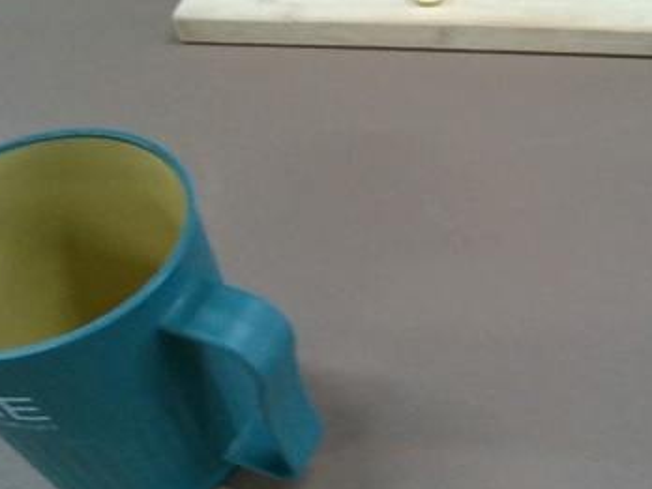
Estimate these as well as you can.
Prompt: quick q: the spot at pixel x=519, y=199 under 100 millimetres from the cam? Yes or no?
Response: No

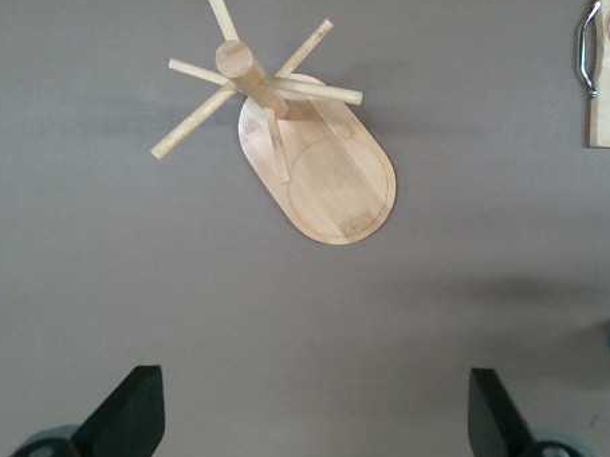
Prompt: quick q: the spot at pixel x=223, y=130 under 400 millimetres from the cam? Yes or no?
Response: No

